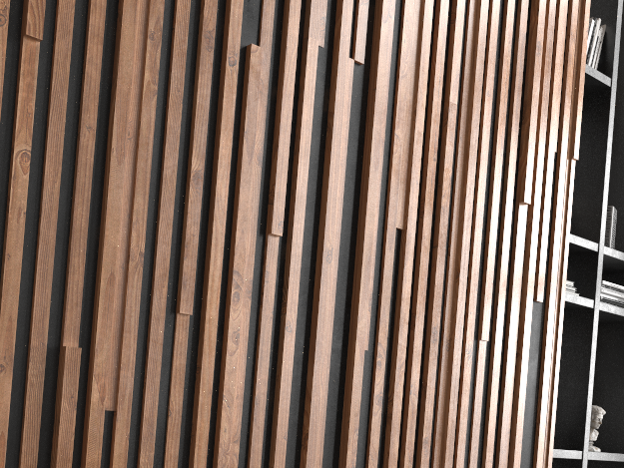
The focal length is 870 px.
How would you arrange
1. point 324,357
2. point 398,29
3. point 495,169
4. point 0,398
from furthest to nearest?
point 495,169
point 398,29
point 324,357
point 0,398

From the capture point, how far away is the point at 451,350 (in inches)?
131

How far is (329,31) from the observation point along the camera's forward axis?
314 cm

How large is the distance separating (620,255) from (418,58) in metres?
1.73

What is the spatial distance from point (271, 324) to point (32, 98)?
94 cm

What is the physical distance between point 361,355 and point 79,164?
112cm

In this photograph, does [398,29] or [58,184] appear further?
[398,29]

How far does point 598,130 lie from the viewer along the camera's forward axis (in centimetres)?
446

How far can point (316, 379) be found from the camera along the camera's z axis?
289cm

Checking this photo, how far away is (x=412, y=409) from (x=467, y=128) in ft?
3.69

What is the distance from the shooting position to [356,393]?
2.98m

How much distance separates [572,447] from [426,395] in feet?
4.38

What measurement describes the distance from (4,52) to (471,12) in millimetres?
1868

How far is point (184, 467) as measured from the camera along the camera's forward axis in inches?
101

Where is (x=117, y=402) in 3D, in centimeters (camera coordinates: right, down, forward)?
(-55, 47, 246)

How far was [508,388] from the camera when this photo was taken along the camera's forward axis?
352 cm

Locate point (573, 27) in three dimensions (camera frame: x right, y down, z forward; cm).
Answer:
(114, -88, 400)

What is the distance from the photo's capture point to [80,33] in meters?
2.57

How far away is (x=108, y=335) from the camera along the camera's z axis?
8.06 feet

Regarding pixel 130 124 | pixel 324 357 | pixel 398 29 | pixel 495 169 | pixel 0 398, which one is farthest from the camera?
pixel 495 169

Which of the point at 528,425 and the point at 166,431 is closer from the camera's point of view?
the point at 166,431

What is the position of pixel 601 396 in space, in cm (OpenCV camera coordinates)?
(159, 87, 464)

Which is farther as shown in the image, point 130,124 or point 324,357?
point 324,357
